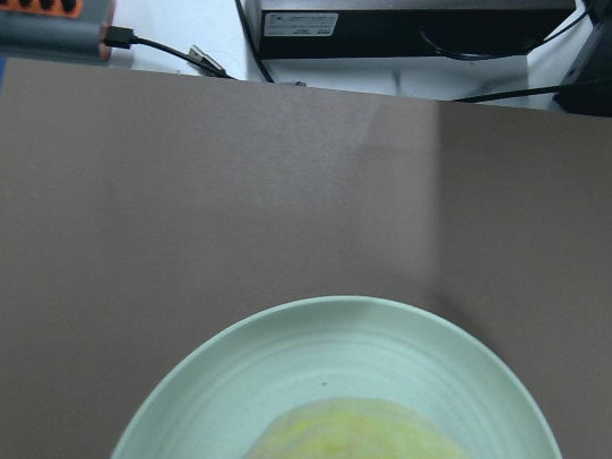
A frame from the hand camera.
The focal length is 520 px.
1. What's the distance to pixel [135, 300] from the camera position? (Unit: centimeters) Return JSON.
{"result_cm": 27.8}
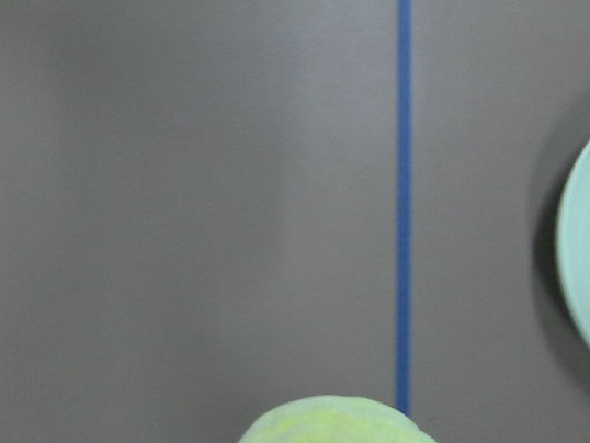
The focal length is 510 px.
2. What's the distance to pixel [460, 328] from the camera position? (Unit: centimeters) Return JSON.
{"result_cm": 35.8}
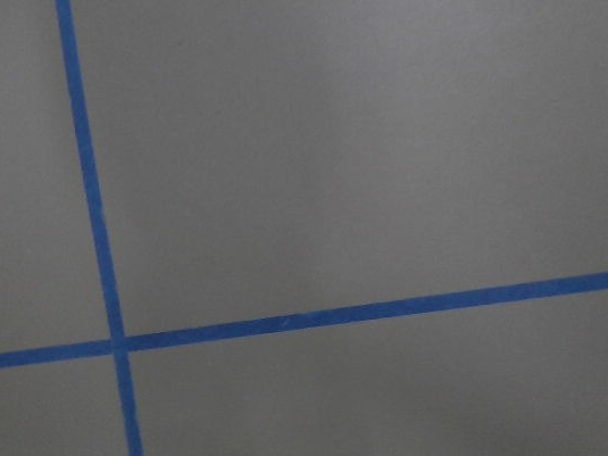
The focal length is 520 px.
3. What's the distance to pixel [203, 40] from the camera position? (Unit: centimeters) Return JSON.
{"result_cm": 33.3}
